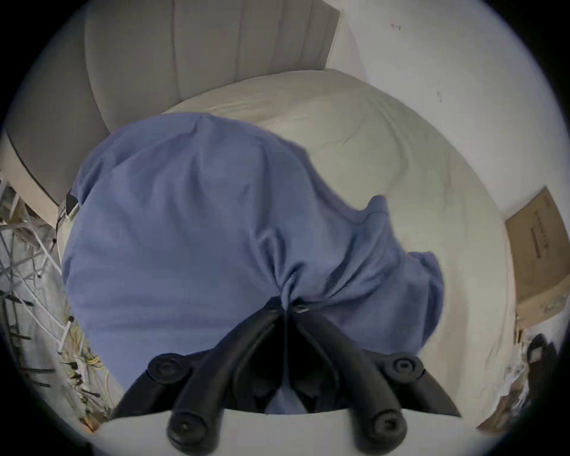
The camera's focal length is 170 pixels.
Q1. Find the depth of point (206, 220). Give it in inches. No need to be exact.
A1. 5

Q2. Depth check: is point (347, 291) in front of point (205, 348) from the camera's point of view?
A2. no

Q3. Work out how far point (347, 291) is from point (206, 220). Give it in inches. No need to be exact.
A3. 5

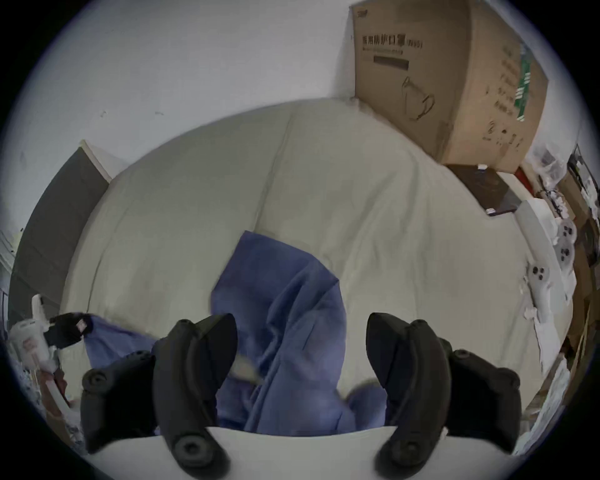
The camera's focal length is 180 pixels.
Q4. Find the depth of point (172, 295). Give it in inches. No need to be exact.
A4. 8

Q5. Depth check: is point (287, 132) in front of point (256, 385) from the camera's point of view?
A5. no

Q6. Work out how far point (394, 204) is from point (213, 302). Give it in inches. No need to be exact.
A6. 12

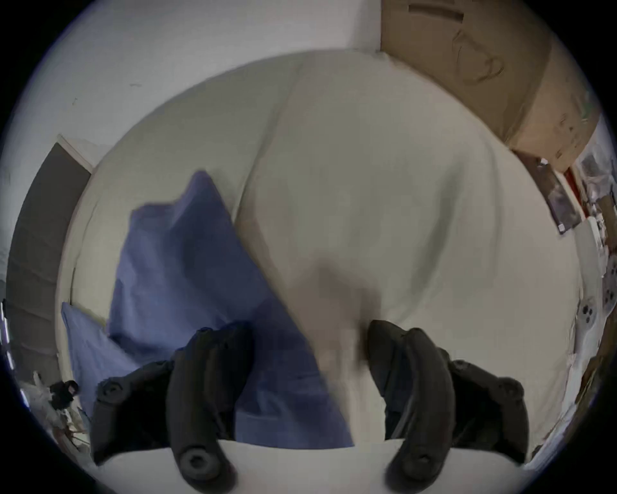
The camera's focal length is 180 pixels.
Q7. Find the depth of point (349, 343). Give it in inches. No need to be exact.
A7. 4

Q8. Depth check: is point (290, 279) in front of point (377, 146) from the camera's point of view?
A8. yes

Q9. Work out how far point (290, 238) is from point (377, 146). Give it in inches. No need to be exact.
A9. 5

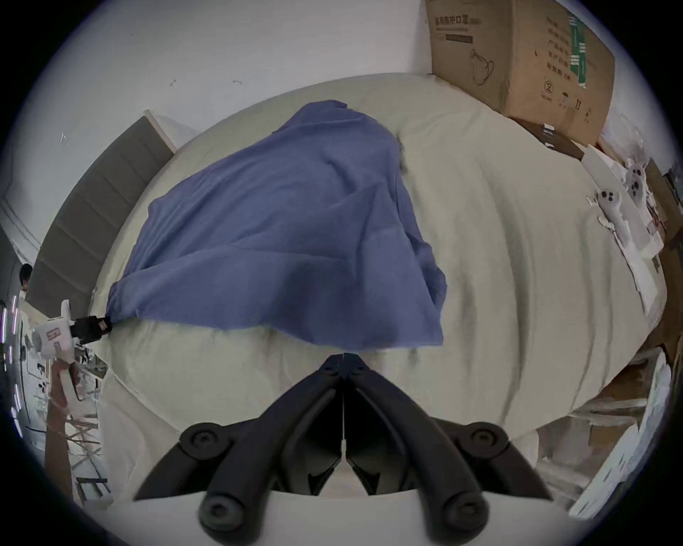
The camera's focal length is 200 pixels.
Q10. Find the depth of point (262, 149). Give it in inches. No need to be exact.
A10. 13

Q11. Work out how far point (174, 243) is from point (262, 149). Give it in inches. No need to be exact.
A11. 10

